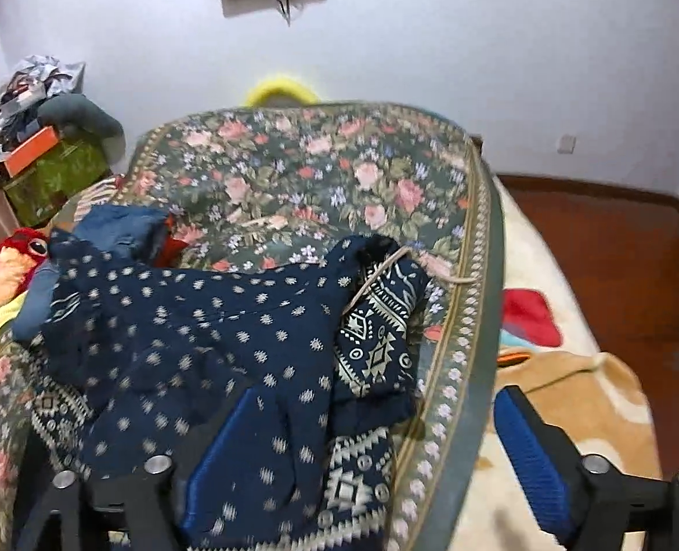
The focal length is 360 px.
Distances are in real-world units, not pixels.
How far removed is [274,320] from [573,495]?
11.03 inches

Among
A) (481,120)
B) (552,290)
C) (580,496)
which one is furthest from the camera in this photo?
(481,120)

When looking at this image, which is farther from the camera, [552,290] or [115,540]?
[552,290]

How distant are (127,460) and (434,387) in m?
0.274

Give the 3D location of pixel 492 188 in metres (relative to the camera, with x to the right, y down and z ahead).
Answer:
(0.259, -0.153, 0.563)

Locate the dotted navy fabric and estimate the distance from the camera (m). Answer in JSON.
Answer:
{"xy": [222, 322], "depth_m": 0.321}

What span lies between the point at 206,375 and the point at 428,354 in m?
0.201

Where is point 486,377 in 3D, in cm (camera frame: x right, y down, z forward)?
(13.4, 9.2, 29.8)

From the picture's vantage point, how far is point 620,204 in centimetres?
135.2

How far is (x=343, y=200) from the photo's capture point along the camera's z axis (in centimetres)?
52.5

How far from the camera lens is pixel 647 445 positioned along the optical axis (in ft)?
0.705

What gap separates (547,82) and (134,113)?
1.852 m

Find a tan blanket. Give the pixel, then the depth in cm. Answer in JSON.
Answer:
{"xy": [575, 397], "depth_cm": 26.0}

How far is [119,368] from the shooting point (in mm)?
301

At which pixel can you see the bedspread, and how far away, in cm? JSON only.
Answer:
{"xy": [459, 322], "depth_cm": 35.4}

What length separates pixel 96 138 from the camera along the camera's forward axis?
142.4cm

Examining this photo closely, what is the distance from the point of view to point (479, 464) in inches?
9.43

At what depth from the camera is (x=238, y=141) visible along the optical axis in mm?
676

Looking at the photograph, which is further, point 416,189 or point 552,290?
point 416,189

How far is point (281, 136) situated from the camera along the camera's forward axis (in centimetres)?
68.9
